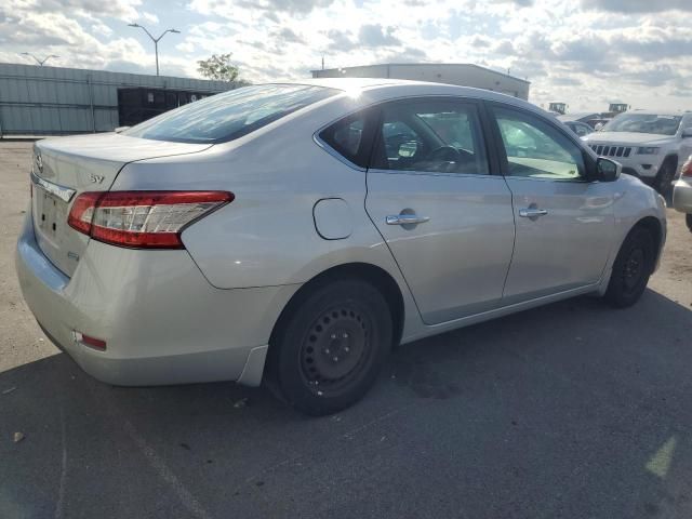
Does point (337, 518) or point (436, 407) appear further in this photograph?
point (436, 407)

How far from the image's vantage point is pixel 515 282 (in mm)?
3633

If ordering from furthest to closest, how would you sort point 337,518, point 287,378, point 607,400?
point 607,400, point 287,378, point 337,518

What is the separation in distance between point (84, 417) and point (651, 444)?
2858 millimetres

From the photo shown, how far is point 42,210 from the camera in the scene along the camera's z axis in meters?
2.84

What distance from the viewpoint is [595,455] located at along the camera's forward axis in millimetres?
2727

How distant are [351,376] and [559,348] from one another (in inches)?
68.3

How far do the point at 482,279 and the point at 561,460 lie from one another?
112cm

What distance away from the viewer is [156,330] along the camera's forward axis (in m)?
2.31

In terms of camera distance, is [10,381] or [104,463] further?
[10,381]

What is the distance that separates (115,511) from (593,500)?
1981mm

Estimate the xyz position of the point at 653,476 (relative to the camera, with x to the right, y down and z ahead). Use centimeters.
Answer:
(141, 99, 258)

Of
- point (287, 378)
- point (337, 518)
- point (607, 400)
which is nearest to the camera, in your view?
point (337, 518)

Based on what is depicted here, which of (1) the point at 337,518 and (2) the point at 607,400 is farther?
(2) the point at 607,400

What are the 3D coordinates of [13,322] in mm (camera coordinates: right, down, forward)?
(-2309, 439, 3920)

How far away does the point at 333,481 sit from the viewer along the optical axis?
8.13ft

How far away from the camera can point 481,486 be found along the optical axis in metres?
2.48

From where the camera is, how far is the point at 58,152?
266cm

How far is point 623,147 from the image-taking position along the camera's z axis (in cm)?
1114

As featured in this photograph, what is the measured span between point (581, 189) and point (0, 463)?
146 inches

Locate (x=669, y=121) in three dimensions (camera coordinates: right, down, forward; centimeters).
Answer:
(692, -295, 1206)

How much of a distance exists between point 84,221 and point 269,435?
133cm

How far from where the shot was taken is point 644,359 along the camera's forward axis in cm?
384
